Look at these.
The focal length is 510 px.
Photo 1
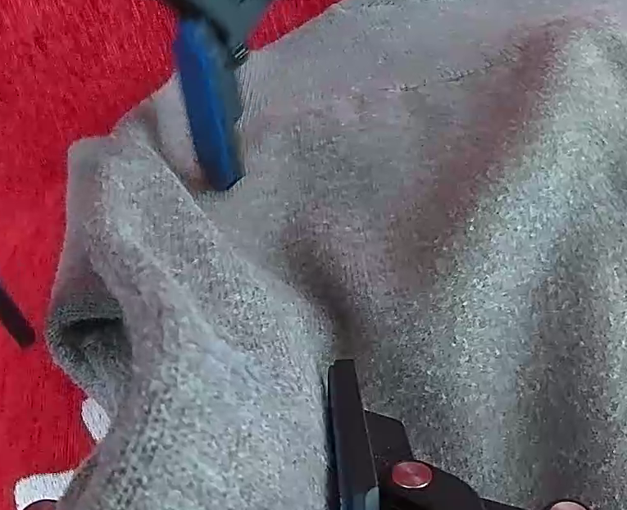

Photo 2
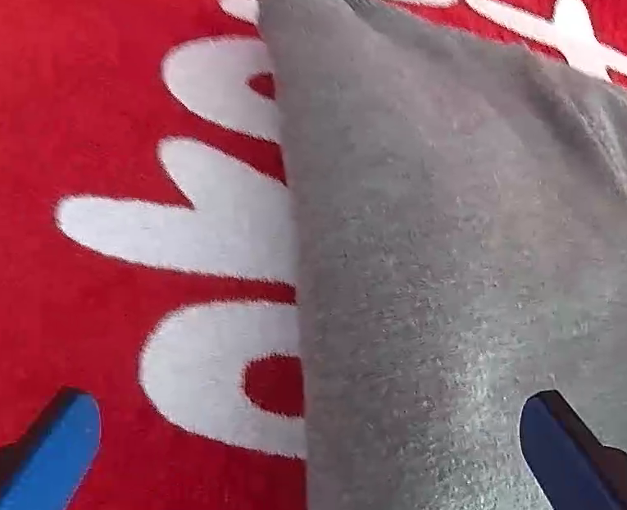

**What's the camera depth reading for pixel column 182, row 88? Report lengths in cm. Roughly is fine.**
21

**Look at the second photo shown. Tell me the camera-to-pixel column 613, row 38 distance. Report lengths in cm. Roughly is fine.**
31

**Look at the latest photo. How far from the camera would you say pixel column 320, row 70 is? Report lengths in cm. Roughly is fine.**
19

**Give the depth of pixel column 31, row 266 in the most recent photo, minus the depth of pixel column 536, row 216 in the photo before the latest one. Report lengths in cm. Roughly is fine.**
2

